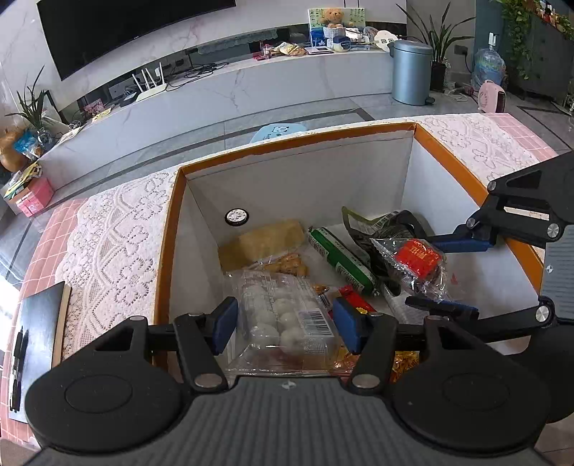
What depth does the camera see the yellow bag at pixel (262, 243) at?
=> 0.251 m
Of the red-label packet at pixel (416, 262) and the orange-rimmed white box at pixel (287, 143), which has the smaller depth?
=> The red-label packet
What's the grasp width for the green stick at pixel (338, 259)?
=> 0.020 m
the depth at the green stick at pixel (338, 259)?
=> 0.230 m
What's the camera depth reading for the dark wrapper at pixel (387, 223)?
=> 0.235 m
